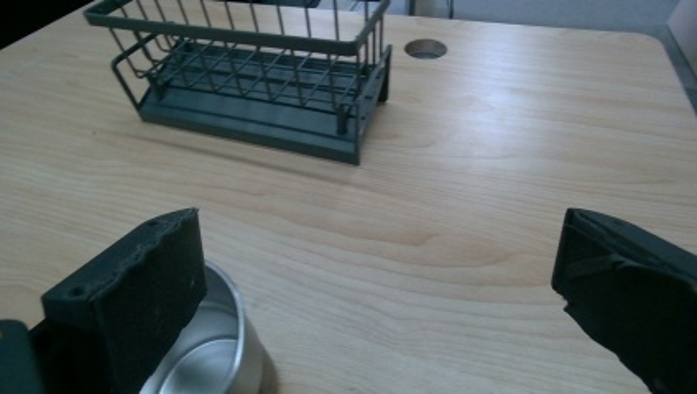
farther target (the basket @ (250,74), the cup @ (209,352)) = The basket
